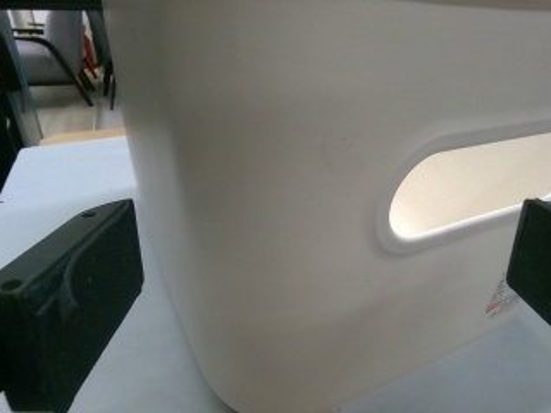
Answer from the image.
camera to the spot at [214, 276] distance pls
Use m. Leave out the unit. 0.106
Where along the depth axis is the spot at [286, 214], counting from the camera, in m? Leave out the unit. 0.091
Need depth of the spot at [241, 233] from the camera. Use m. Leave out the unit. 0.095
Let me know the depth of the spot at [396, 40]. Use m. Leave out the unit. 0.080
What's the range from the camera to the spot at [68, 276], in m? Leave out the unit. 0.067
